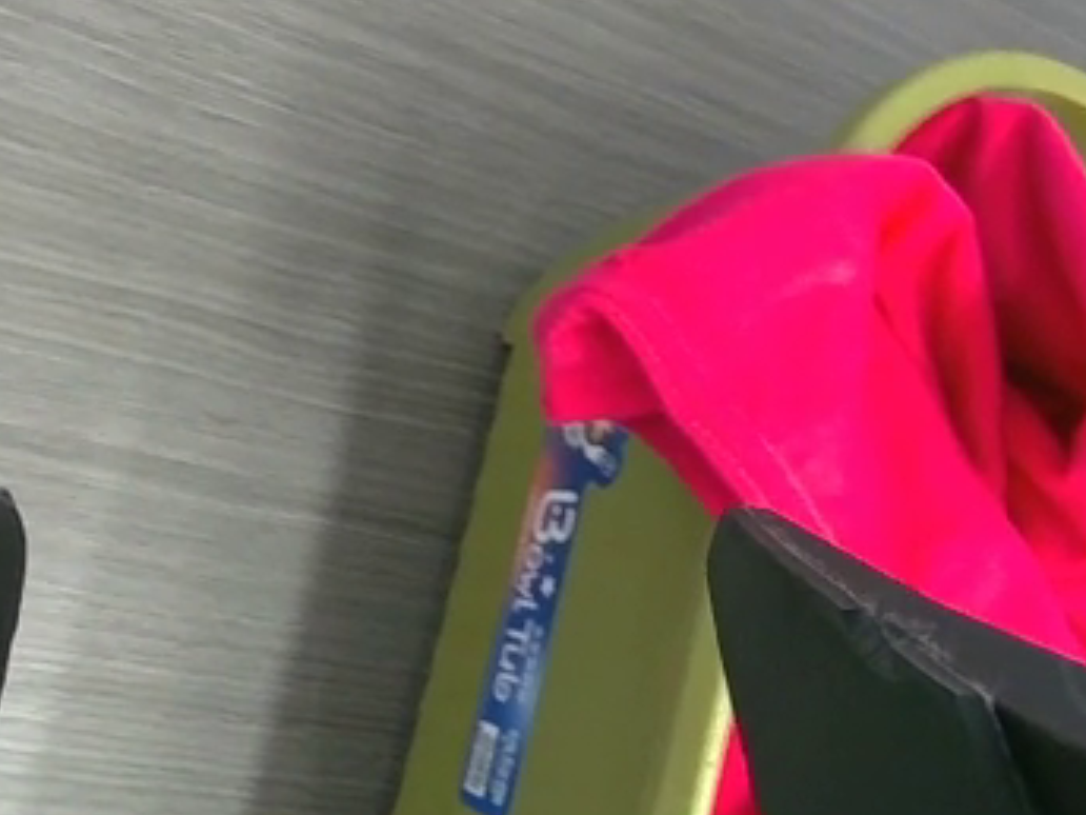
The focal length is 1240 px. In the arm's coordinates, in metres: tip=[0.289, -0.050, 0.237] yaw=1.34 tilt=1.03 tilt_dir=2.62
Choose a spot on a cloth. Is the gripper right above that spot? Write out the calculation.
Cloth: at (901, 349)
Going straight down, the gripper lands at: (48, 490)
Error right in the image ≈ 0.137 m
Error up in the image ≈ 0.030 m
Image right, in the arm's axes = (cos(yaw), sin(yaw)) = (cos(1.34), sin(1.34)) = (0.229, 0.973)
Image up, in the arm's axes = (-sin(yaw), cos(yaw)) = (-0.973, 0.229)
Move = error right × image right + error up × image up = 0.137 × (0.229, 0.973) + 0.030 × (-0.973, 0.229) = (0.002, 0.140) m
Target = tip + move = (0.289, -0.050) + (0.002, 0.140) = (0.291, 0.090) m
Distance to move = √(0.002² + 0.140²) = 0.140 m
Lined up (within 0.02 m)? 0.140 ≥ 0.02, so no
